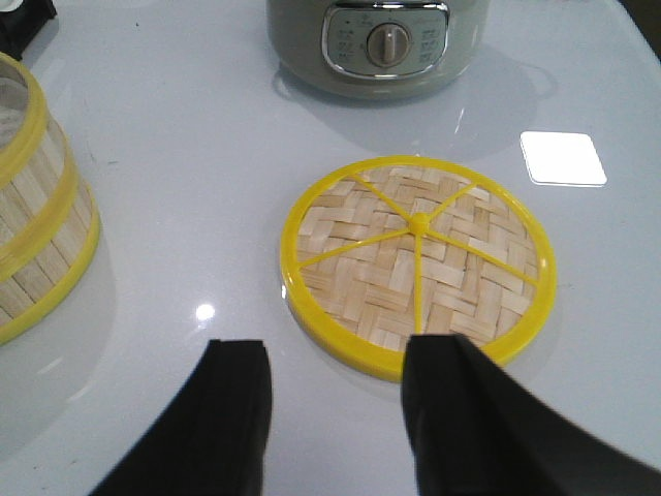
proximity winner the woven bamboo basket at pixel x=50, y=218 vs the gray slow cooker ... woven bamboo basket
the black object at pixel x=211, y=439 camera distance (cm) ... 7.8
